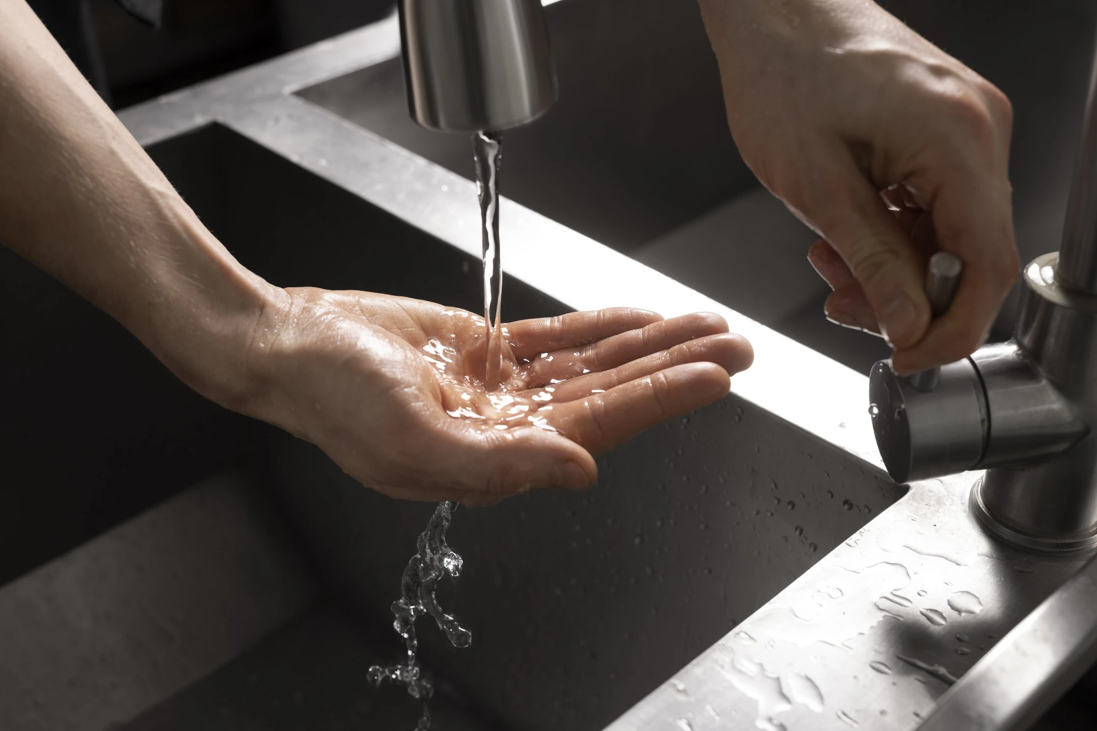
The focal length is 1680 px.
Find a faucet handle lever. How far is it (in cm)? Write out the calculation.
Pixel: (938, 304)
Endpoints: (923, 391), (946, 252)
Size in the image = sqrt((946 - 923)**2 + (391 - 252)**2) = 141 px
Physical size ~ 4.8 cm
Depth = focal length * physical size / size in the image = 1680 * 4.8 / 141 = 57.2 cm
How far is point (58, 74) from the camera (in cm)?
73.1
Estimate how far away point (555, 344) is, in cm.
73.8
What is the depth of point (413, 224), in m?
0.79
